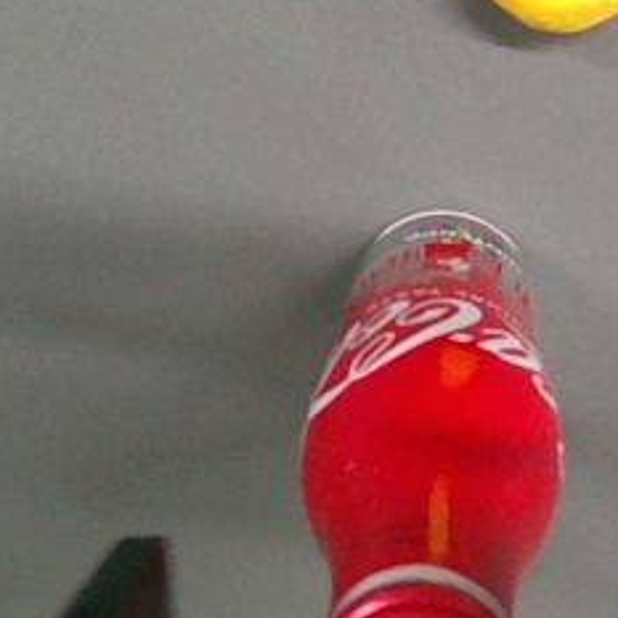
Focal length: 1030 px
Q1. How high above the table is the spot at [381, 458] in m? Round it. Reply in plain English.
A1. It's 0.13 metres up.

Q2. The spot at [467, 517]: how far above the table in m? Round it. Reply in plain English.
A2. It's 0.15 metres up.

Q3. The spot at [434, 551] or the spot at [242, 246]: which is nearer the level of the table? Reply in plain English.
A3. The spot at [242, 246] is lower.

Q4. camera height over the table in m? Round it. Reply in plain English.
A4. The camera is at 0.29 metres.

